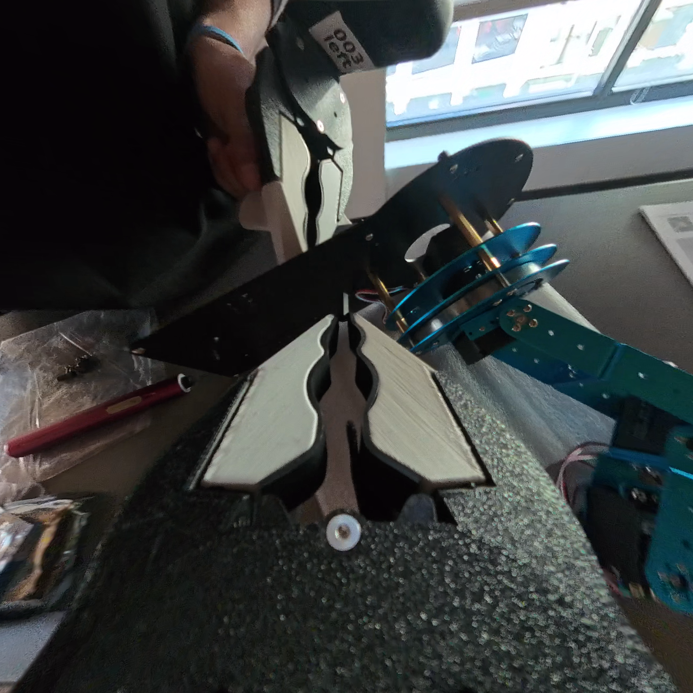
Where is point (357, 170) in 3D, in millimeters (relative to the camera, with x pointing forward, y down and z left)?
(1472, -891, -58)

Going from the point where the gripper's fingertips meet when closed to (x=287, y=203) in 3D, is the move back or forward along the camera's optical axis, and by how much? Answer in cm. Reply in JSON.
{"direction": "forward", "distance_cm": 2.8}

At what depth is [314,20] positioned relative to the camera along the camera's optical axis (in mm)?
180

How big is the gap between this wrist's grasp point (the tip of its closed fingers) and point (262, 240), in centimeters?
26.1

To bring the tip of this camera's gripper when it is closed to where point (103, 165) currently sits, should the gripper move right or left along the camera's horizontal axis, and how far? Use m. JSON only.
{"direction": "left", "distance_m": 0.175}

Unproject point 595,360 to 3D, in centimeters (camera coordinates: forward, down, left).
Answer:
(16.9, 0.8, -14.5)

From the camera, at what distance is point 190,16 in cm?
21.4

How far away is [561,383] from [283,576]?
231 millimetres

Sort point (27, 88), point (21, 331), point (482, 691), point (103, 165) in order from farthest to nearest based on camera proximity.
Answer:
point (21, 331), point (103, 165), point (27, 88), point (482, 691)

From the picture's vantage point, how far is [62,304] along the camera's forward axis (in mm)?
220

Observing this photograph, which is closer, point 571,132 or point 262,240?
point 262,240

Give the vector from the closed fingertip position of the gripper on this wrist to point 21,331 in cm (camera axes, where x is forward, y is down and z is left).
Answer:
(18.9, -0.2, 38.0)

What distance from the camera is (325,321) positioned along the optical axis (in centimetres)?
12.4

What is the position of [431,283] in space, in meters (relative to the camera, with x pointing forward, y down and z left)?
(0.169, -0.037, -0.050)

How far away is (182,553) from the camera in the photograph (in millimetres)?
52

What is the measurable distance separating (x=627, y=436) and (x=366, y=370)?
0.20 m

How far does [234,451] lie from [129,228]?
27.4 centimetres

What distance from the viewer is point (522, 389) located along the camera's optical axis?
0.799 feet

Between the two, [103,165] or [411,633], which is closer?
[411,633]

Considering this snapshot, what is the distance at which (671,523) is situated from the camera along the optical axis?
0.15 metres

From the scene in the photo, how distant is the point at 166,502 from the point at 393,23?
24.6cm

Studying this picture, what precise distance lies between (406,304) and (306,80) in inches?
6.33

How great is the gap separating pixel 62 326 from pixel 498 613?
18.03 inches

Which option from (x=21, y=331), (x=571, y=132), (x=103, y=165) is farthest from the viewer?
(x=571, y=132)

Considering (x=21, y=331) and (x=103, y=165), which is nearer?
(x=103, y=165)

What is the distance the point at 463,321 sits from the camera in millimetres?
178

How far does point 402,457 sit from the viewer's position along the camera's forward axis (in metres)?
0.07
